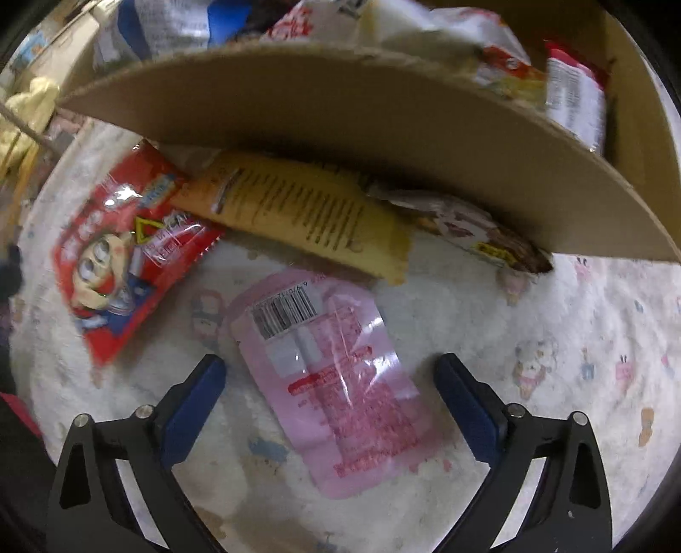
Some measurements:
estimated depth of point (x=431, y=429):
9.4 centimetres
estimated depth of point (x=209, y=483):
9.3 centimetres
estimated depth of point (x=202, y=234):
10.9 centimetres
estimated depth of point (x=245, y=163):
11.1 centimetres
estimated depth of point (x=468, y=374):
8.3 centimetres
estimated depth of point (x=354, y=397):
10.1 centimetres
